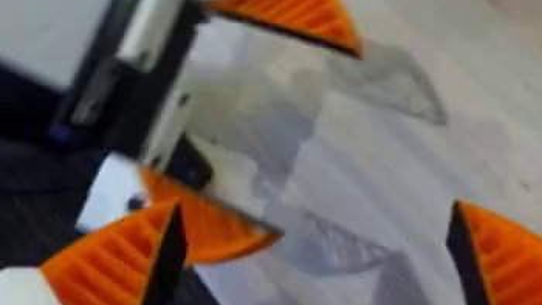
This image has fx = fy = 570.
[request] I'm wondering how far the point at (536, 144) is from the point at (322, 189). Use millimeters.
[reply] 156 millimeters.
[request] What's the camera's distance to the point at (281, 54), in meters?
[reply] 0.468 meters.
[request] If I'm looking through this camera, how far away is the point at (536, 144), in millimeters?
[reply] 371 millimeters.
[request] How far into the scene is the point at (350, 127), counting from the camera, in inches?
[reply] 17.0 inches.
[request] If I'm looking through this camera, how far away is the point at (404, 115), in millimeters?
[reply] 414 millimeters.
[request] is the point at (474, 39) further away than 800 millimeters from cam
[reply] No.
